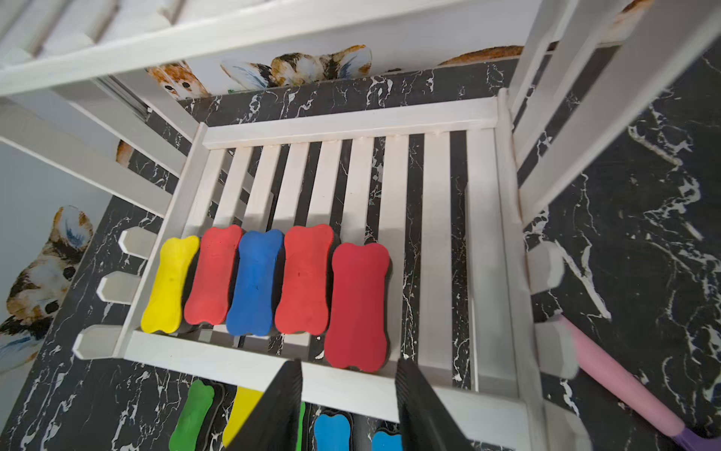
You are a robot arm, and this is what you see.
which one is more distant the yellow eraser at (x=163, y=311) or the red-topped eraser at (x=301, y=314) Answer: The yellow eraser
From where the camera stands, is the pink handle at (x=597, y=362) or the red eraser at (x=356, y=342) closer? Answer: The red eraser
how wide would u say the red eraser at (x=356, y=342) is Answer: 1.3 inches
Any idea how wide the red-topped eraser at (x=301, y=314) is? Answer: 1.2 inches
